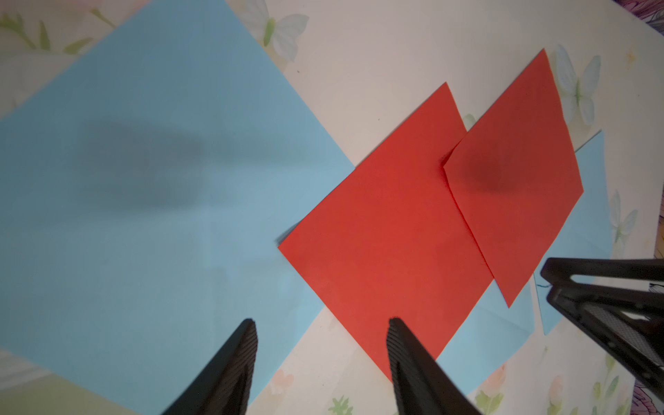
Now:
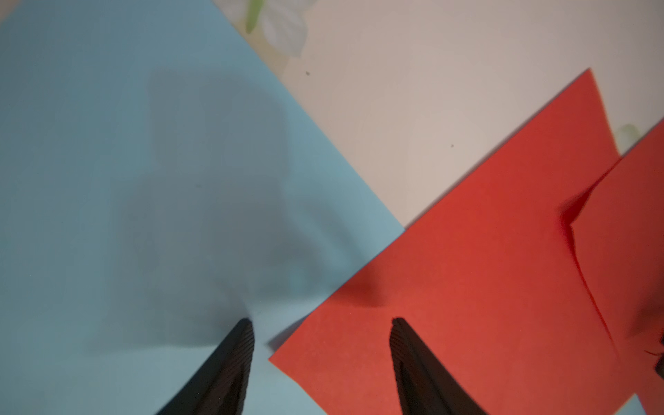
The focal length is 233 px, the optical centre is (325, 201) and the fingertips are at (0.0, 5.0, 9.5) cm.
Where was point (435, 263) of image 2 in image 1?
[374, 189]
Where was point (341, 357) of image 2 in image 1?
[321, 250]
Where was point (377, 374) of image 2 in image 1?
[344, 263]
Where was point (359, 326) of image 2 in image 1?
[332, 230]
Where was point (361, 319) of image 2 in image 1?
[333, 225]
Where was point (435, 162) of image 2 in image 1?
[369, 128]
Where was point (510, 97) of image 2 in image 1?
[406, 95]
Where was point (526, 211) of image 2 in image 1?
[420, 160]
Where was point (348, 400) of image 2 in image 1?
[326, 280]
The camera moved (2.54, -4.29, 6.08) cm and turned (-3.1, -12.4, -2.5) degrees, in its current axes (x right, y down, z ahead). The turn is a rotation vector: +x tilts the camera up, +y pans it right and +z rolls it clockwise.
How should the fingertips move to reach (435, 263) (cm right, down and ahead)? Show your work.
Same point in image 1: (374, 189)
Lens distortion: small
Corrected for the turn = (374, 189) rotated by (3.1, 12.4, 2.5) degrees = (431, 178)
Shift in y = 178 − 263 = -85 px
Pixels from centre = 178 − 201 = -23 px
Depth = (focal length × move down − pixels from centre × move ahead) / shift = (233 × (-4.29) − (-23) × 6.08) / (-85) = (-999.57 − (-139.84)) / (-85) = -859.73 / (-85) = 10.1 cm
Right of the camera ≈ 4.8 cm
Down from the camera ≈ 2.5 cm
Offset = (right, down, depth) − fingertips = (4.8, 2.5, 10.1) − (0.0, 5.0, 9.5) = (4.8, -2.5, 0.6) cm
If I closed now, would that point be between the fingertips? no
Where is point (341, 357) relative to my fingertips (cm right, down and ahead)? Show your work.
Same point in image 1: (321, 250)
Lens distortion: small
Corrected for the turn = (321, 250) rotated by (3.1, 12.4, 2.5) degrees = (370, 239)
Shift in y = 239 − 357 = -118 px
Pixels from centre = 239 − 201 = 38 px
Depth = (focal length × move down − pixels from centre × move ahead) / shift = (233 × (-4.29) − 38 × 6.08) / (-118) = (-999.57 − 231.04) / (-118) = -1230.61 / (-118) = 10.4 cm
Right of the camera ≈ 0.7 cm
Down from the camera ≈ 6.5 cm
Offset = (right, down, depth) − fingertips = (0.7, 6.5, 10.4) − (0.0, 5.0, 9.5) = (0.7, 1.5, 0.9) cm
If I closed now, would that point be between the fingertips? maybe
